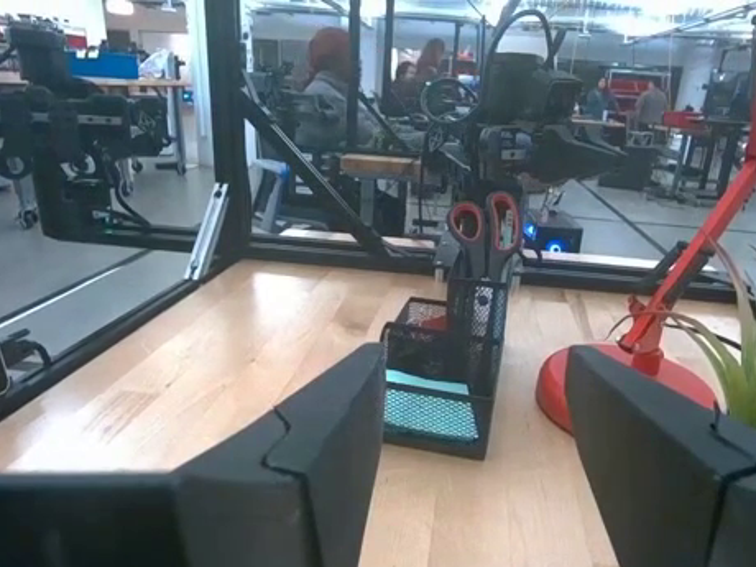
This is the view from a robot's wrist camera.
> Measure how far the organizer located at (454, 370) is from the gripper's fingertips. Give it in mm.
That's about 370 mm.
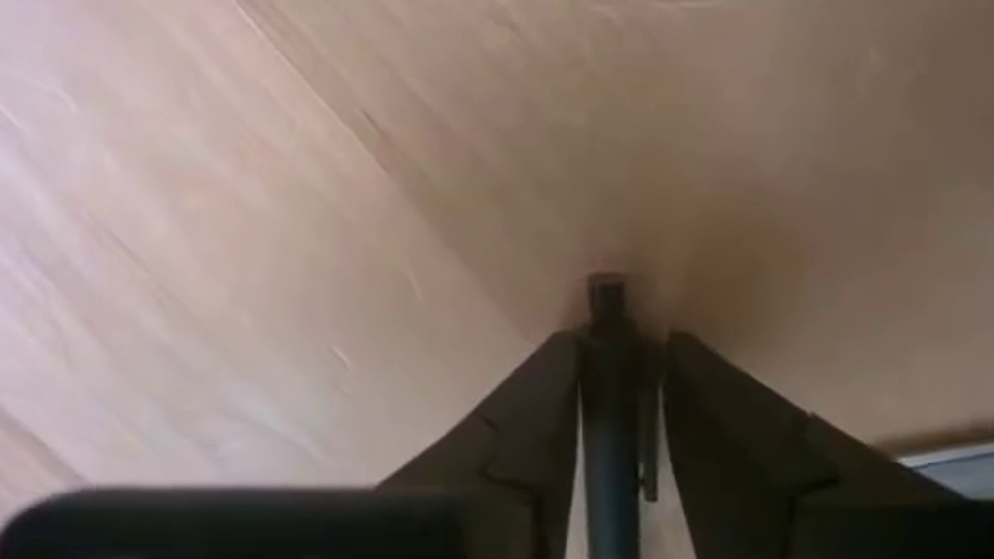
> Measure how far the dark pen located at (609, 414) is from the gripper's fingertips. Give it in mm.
That's about 16 mm.
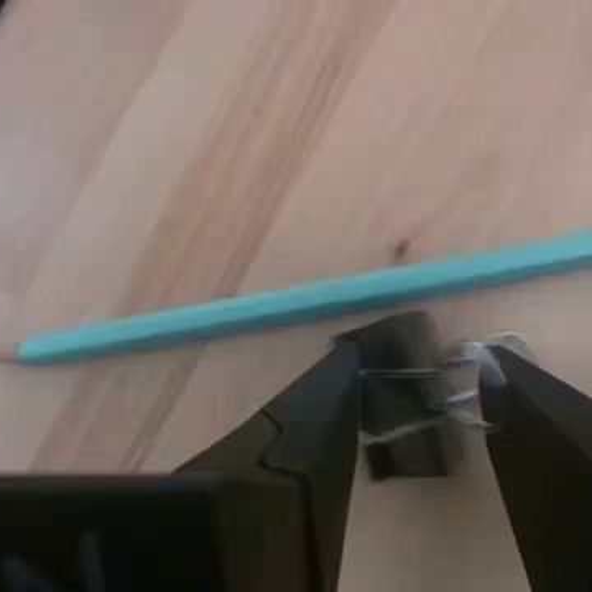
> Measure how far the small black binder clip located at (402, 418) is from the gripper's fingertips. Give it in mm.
That's about 8 mm.
